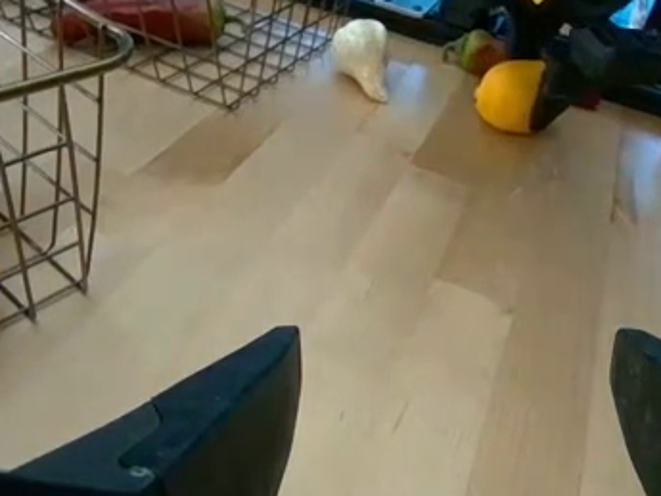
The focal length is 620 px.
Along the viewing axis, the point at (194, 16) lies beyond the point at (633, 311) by 159 millimeters.
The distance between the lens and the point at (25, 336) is 294 millimeters.
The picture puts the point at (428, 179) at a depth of 424 millimeters.
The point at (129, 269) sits 331 millimeters from the camera.
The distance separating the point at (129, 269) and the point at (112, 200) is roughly 59 millimeters.
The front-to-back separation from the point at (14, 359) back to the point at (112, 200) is 86 millimeters.
